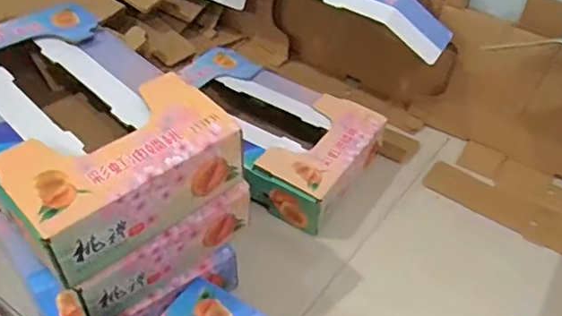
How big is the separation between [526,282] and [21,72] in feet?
2.658

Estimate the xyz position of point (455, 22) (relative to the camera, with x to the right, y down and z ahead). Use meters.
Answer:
(0.327, -0.253, 0.998)

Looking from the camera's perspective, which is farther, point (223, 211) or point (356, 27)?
point (356, 27)

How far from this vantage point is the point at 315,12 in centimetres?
119.1

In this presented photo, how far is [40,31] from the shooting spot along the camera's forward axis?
0.785m

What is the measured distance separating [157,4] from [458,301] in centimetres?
88.1

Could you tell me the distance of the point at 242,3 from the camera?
47.82 inches

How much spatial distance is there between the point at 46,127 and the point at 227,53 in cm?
54.3

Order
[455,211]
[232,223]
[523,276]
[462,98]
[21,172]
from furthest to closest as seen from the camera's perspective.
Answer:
[462,98], [455,211], [523,276], [232,223], [21,172]

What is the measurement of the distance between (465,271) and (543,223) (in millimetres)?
182

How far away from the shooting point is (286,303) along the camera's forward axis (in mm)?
790

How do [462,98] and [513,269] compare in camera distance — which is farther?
[462,98]

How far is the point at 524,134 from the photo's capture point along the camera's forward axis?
39.56 inches

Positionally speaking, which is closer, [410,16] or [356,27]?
[410,16]

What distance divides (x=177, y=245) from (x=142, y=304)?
9.2 centimetres

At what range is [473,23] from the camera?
3.188 ft

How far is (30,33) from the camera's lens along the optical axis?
769 millimetres

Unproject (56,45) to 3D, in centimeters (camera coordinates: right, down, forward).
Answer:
(-30.7, -15.4, 75.6)

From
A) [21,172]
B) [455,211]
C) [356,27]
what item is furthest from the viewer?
[356,27]

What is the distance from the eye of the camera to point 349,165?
0.889 metres

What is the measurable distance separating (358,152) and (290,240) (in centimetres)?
18.7

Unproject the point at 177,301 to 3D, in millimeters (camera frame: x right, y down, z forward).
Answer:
(-131, 183, 680)

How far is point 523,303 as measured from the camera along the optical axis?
802 millimetres
